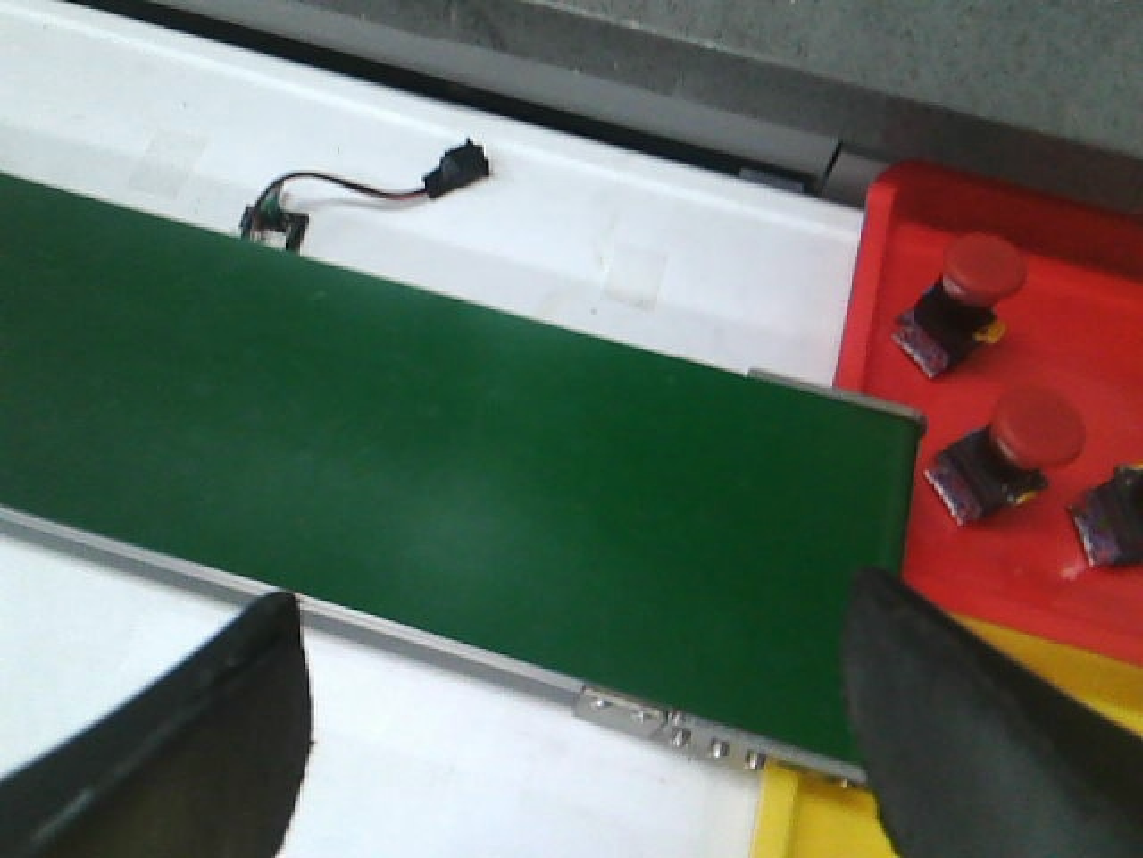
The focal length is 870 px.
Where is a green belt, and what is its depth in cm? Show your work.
Location: (413, 447)
Opposite edges: (392, 619), (472, 306)
Size in pixels = sqrt((472 - 392)^2 + (619 - 306)^2) = 323 px
Physical size ≈ 14.1 cm
Distance = focal length * physical size / size in pixels = 870 * 14.1 / 323 = 38.0 cm
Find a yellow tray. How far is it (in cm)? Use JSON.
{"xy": [808, 824], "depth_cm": 36.8}
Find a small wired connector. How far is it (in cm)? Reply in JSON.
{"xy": [447, 170], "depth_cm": 50.3}
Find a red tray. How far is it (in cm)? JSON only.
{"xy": [1072, 320], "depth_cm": 48.5}
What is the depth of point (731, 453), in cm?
36.8
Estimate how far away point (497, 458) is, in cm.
36.4
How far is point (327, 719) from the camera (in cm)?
38.5
